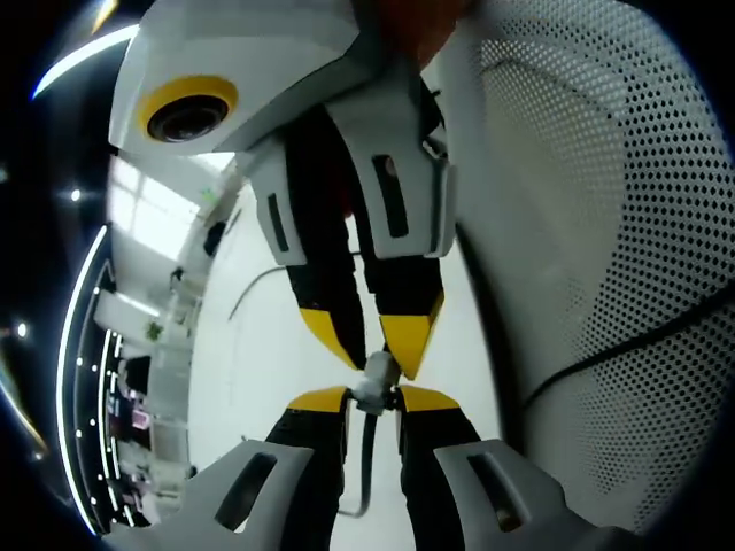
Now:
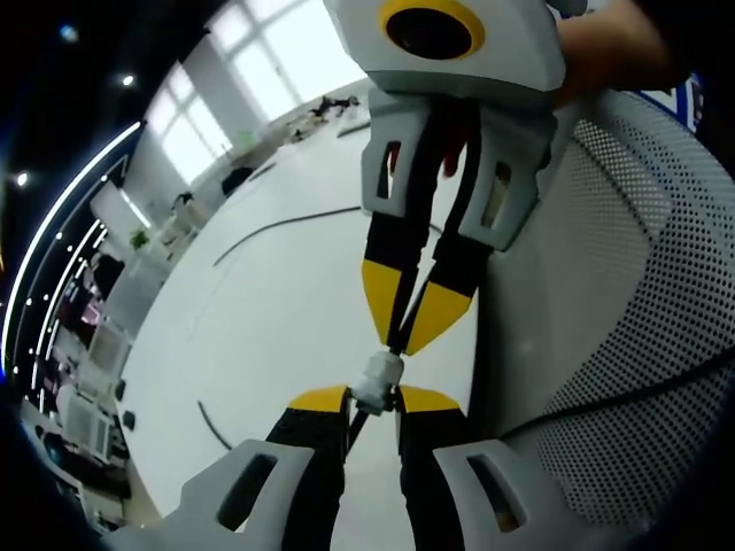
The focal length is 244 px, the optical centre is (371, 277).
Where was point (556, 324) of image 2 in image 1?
[551, 259]
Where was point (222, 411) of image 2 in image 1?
hidden
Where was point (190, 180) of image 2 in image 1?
[175, 256]
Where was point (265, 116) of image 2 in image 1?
[215, 168]
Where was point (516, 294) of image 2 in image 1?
[499, 245]
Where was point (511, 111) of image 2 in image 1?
[352, 96]
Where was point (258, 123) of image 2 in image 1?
[213, 177]
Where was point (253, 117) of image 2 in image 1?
[205, 173]
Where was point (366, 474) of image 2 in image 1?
hidden
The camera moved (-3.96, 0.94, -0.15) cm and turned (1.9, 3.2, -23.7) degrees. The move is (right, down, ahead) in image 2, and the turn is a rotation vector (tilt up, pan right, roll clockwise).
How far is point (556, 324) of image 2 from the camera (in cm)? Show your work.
Same point in image 1: (551, 259)
Lens distortion: too large to triangulate
Estimated depth ~ 19.9 cm
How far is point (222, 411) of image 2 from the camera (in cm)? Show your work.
Same point in image 1: hidden, so can't triangulate
Estimated depth ~ 28.6 cm
